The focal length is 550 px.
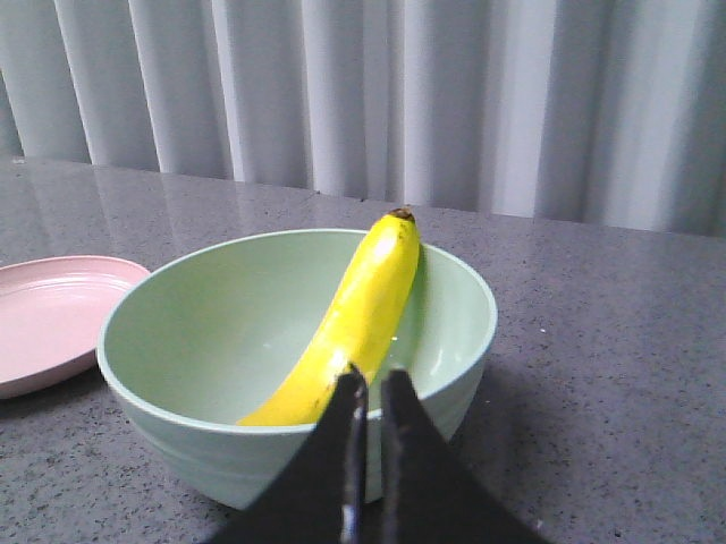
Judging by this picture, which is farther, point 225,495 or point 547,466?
point 547,466

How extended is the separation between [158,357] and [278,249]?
0.104m

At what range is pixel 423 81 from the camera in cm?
64.7

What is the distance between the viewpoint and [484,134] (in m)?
0.664

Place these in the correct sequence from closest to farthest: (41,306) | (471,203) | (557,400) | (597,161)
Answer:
(557,400) → (41,306) → (597,161) → (471,203)

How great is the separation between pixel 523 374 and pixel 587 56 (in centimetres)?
37.6

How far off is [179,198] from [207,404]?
49.6 centimetres

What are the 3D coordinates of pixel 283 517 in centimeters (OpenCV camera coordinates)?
(-1.0, 3.1, 6.7)

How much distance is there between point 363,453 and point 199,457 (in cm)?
14.8

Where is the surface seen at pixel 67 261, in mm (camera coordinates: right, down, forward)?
(-273, 1, 509)

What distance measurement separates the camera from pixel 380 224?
0.341 metres

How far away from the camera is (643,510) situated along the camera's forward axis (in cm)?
27.8

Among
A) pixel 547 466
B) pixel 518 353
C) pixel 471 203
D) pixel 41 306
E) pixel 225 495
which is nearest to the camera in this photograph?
pixel 225 495

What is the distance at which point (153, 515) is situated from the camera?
0.282 m

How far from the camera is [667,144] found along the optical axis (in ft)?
1.891

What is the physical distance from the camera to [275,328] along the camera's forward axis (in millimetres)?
371

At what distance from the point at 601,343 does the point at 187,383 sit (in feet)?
0.953

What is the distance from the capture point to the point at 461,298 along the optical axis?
0.313 metres

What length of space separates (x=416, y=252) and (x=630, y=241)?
0.343 metres

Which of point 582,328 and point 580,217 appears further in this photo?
point 580,217

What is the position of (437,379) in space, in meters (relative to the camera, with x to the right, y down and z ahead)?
(0.040, 0.068, 0.317)

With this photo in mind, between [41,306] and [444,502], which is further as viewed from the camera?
[41,306]

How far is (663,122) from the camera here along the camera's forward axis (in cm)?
57.3
